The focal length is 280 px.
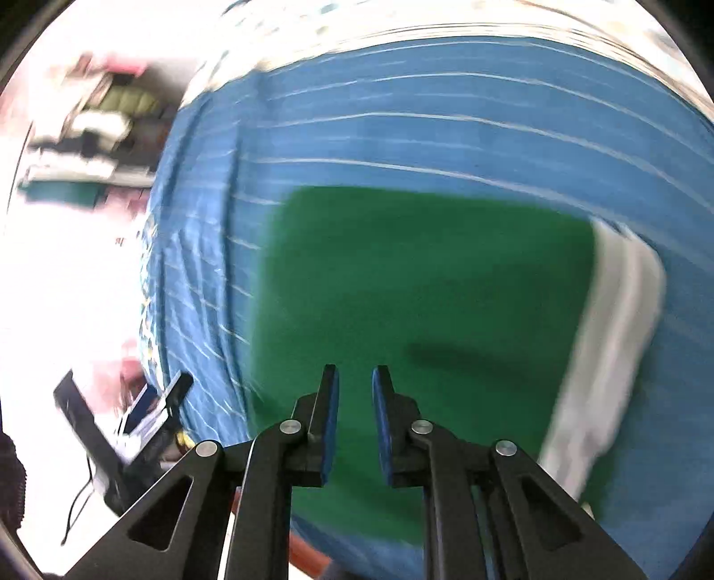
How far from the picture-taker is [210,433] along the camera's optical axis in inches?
13.08

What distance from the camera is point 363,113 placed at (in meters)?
0.190

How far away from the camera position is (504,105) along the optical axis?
0.431ft

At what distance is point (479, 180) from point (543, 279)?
0.240ft

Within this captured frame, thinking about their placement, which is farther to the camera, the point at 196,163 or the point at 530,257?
the point at 196,163

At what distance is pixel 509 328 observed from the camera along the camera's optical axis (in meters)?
0.137

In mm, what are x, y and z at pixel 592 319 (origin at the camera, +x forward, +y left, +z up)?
(111, -131, -11)

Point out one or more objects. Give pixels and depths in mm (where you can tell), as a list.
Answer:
- blue striped bedsheet (402, 134): 174 mm
- white-striped band (612, 330)
- folded green garment (424, 304)

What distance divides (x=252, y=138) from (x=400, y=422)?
33.2 centimetres

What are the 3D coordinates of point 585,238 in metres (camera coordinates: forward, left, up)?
(0.113, -0.129, 0.035)

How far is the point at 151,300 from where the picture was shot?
0.438 m

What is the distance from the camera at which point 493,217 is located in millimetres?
141

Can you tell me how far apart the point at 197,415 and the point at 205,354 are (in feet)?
0.410

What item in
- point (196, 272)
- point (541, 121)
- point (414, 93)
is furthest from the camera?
point (196, 272)

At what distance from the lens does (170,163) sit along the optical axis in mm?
409

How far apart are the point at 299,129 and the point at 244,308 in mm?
191

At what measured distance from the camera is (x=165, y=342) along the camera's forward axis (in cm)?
39.8

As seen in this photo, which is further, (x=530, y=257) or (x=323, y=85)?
(x=323, y=85)
